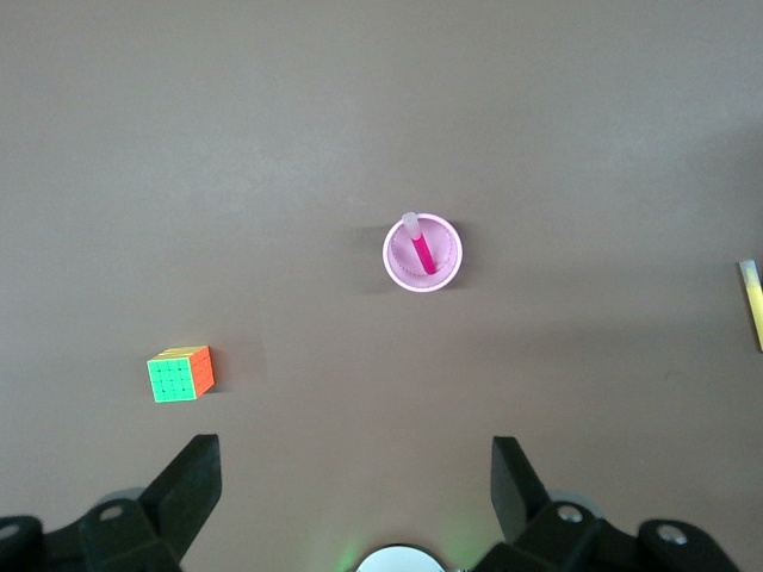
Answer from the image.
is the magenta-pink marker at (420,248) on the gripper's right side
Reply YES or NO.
YES.

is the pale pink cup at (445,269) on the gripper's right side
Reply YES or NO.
YES.

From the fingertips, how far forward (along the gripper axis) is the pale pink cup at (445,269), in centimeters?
Approximately 42.3 centimeters.

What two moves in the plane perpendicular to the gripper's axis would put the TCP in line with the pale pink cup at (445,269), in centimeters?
Move 8.5 centimeters to the right and 5.2 centimeters up.

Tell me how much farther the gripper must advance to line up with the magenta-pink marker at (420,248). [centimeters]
Close to 40.3 centimeters.

